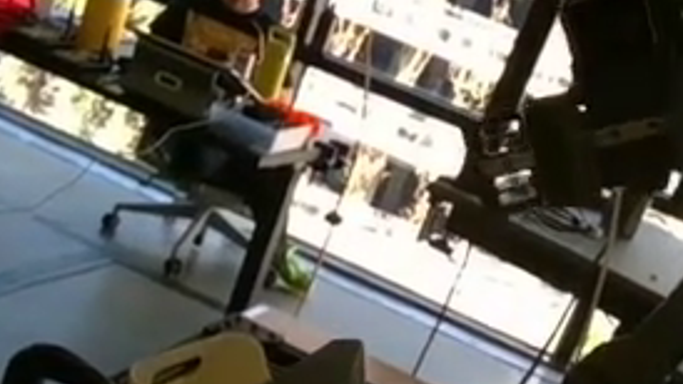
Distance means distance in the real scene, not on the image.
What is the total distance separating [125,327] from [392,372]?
6.677 ft

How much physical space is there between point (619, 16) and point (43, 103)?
3943 millimetres

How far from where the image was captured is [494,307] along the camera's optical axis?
11.076ft

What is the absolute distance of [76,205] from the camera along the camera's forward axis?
3.635m

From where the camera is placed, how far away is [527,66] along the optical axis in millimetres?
1231

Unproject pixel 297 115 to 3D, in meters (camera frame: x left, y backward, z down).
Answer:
(0.116, -2.403, -0.218)

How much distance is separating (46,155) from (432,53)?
6.300 ft

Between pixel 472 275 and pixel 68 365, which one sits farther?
pixel 472 275

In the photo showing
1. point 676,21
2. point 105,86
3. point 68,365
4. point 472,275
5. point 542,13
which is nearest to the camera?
point 676,21

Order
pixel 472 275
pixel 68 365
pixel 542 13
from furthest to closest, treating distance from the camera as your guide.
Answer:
pixel 472 275, pixel 542 13, pixel 68 365

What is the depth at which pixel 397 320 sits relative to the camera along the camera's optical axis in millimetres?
3326

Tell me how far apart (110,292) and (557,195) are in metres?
2.683

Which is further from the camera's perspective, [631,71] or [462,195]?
[462,195]

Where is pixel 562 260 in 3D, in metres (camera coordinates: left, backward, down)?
(-0.330, -1.166, 0.102)

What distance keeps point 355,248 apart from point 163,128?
5.048 ft

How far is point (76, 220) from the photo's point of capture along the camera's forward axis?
348.7 cm

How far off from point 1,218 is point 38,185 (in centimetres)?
47.4

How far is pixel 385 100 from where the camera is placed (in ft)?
11.633

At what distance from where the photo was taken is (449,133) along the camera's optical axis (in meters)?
3.455

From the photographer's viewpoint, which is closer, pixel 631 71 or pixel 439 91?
pixel 631 71

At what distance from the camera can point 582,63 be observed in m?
0.442

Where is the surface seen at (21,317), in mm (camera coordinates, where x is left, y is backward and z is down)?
(966, -2600, 390)

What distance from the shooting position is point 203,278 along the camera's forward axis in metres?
3.324
